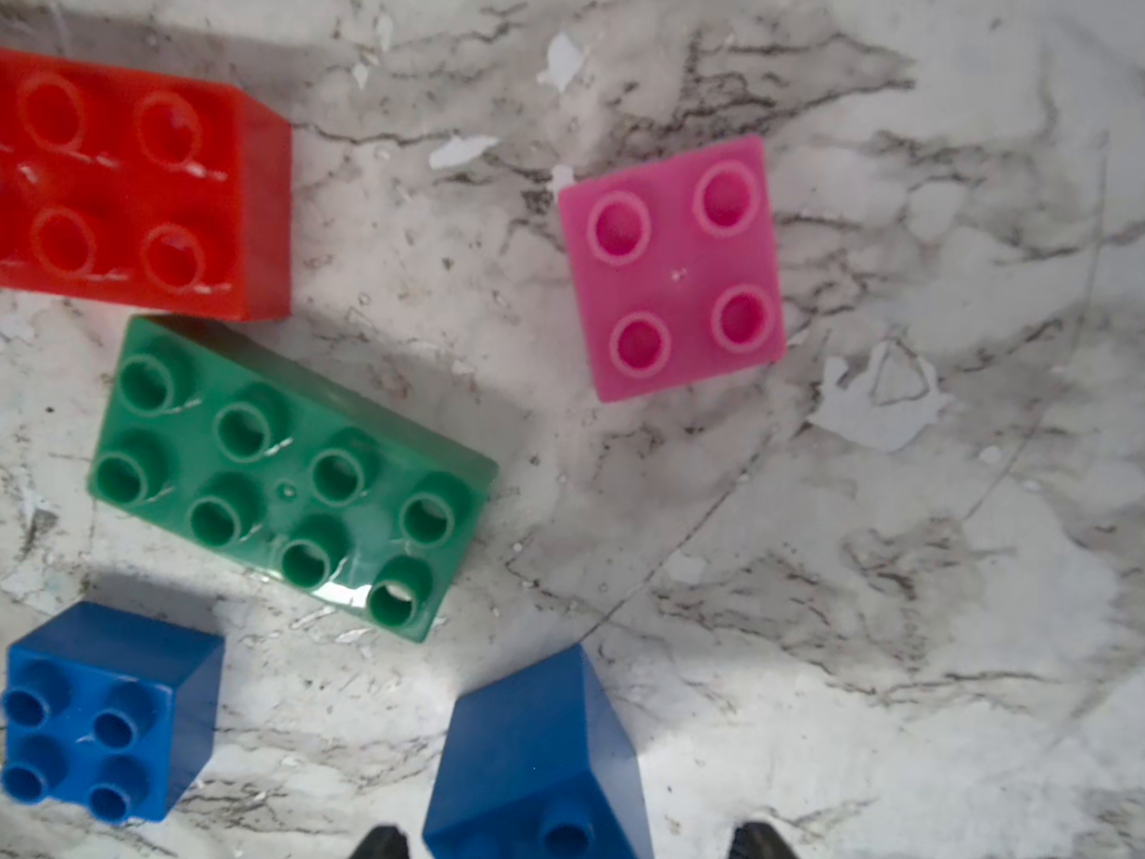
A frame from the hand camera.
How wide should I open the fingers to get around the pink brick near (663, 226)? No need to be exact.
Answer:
3 centimeters
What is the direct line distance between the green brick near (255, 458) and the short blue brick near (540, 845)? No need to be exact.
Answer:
8 centimeters
